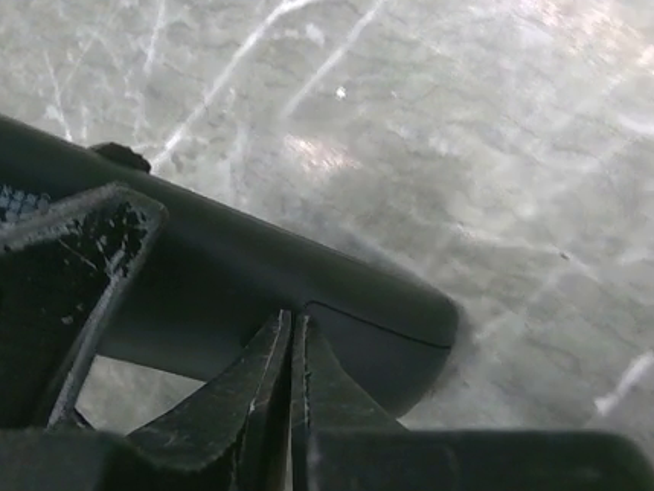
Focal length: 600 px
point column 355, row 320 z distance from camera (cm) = 16.1
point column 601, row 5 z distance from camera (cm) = 16.4
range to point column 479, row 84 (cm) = 18.3
